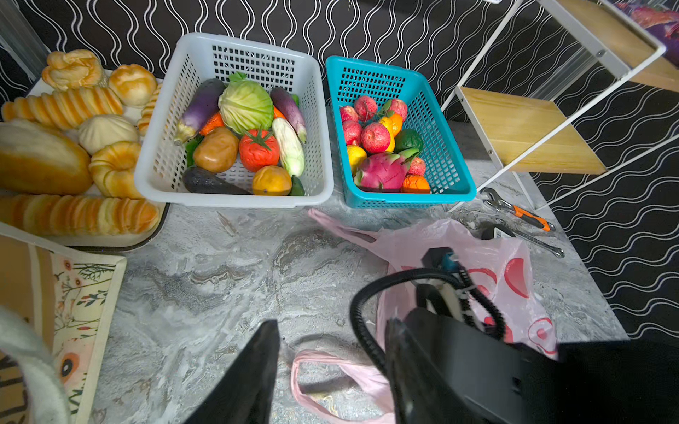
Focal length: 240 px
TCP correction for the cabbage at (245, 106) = left by 150 mm, up by 36 mm
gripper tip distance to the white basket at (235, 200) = 264 mm
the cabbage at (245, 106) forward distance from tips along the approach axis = 386 mm
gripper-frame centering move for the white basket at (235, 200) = left by 128 mm, down by 56 mm
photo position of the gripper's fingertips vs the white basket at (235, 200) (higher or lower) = lower
